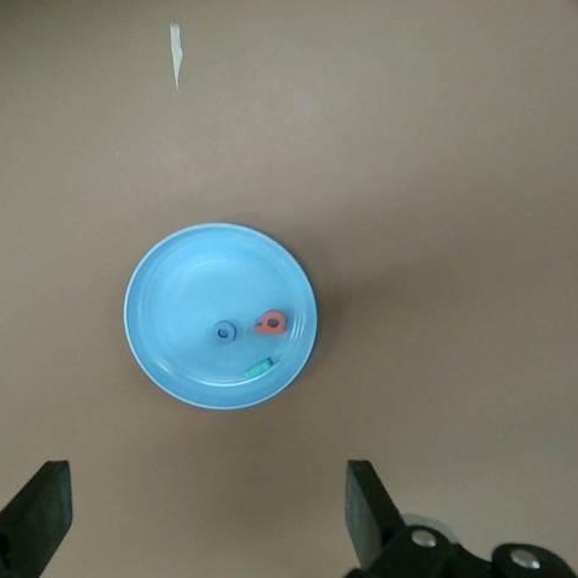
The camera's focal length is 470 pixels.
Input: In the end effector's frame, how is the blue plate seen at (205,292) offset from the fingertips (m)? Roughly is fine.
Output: 0.03 to the left, 0.04 up and 0.33 forward
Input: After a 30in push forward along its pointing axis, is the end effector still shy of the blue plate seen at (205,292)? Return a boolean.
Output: false
